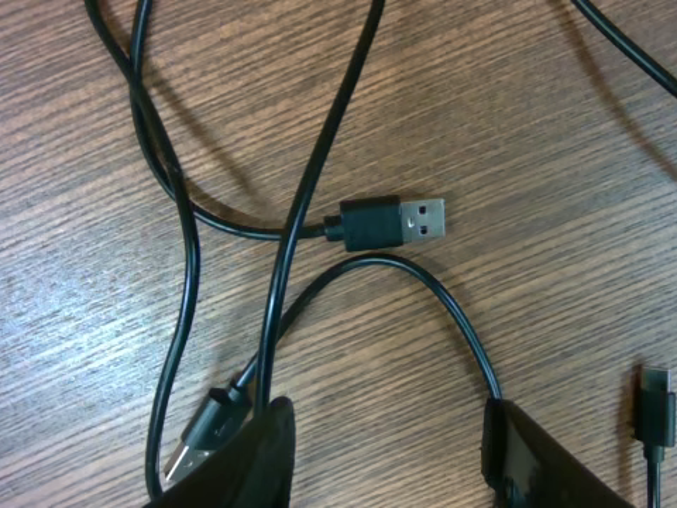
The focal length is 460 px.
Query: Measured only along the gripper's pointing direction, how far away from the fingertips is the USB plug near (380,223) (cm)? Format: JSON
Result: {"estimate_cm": 5.0}
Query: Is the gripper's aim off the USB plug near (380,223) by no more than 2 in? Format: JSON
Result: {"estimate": true}
